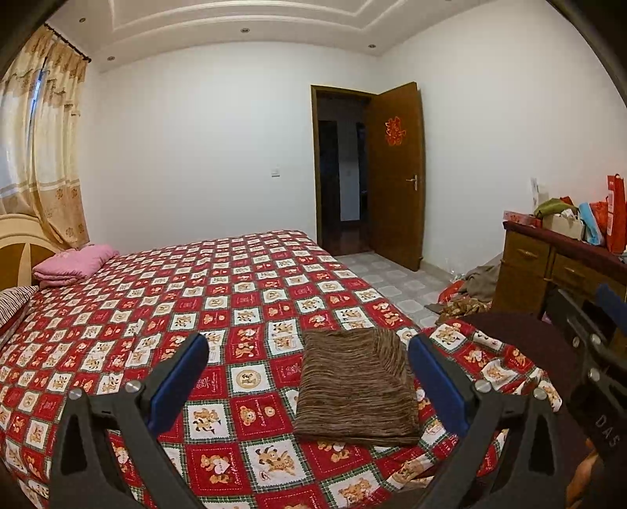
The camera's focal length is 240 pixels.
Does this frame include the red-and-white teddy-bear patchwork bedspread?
yes
